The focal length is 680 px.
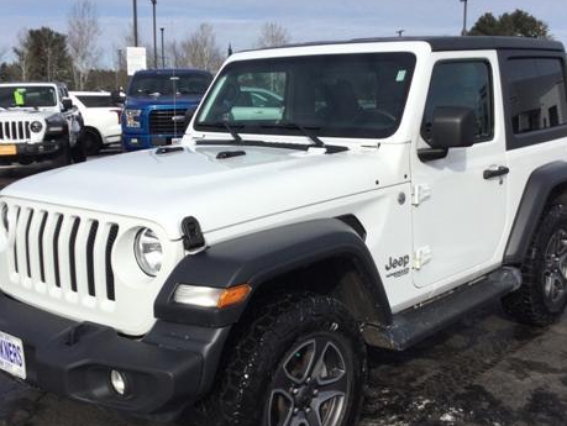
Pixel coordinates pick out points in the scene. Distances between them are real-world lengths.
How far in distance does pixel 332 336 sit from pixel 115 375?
905mm

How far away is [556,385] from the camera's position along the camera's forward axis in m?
3.88

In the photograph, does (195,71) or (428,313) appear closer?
(428,313)

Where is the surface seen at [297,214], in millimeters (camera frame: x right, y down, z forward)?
(58, 5, 2933)

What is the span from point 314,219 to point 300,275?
255 millimetres

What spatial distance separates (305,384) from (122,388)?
77cm

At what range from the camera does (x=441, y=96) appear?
3.75 meters

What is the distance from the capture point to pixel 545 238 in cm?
456

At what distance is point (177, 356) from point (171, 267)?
34 centimetres

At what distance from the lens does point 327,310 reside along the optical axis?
282 cm

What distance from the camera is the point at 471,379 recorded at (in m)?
3.97

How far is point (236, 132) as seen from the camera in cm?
405

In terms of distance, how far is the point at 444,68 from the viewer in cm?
377

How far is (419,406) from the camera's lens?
360cm

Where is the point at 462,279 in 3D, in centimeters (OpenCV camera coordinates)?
(104, 39, 395)

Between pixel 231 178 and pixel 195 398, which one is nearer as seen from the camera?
pixel 195 398

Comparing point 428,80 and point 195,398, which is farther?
point 428,80

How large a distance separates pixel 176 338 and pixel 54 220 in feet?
2.78

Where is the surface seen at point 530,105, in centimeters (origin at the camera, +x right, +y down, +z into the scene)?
(167, -73, 459)

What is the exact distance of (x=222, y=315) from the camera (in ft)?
7.92

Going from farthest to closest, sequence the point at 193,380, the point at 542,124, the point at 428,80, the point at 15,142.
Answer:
1. the point at 15,142
2. the point at 542,124
3. the point at 428,80
4. the point at 193,380

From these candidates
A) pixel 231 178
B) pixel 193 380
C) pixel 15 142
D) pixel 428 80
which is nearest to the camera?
pixel 193 380

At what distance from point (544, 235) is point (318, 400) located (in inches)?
93.6
